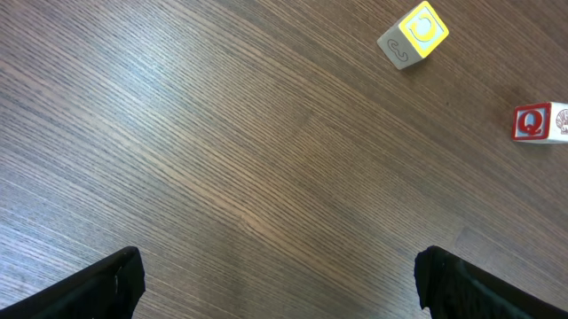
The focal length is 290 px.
In image coordinates where y increases downward, which object has the smaller y value: the red-faced cube @ (541,119) or the letter-A cube @ (414,35)? -> the letter-A cube
Going from the bottom of the image toward the top, which do you get to later: the letter-A cube @ (414,35) or the red-faced cube @ (541,119)? -> the letter-A cube
Does nudging the letter-A cube @ (414,35) on its left side, as the camera sees it, move it closer or farther, relative to the red-faced cube @ (541,119)? -> closer
If the gripper's shell got scuffed by the red-faced cube @ (541,119), which side, right or left in the camera's view, would the scuff least likely be on? -> left
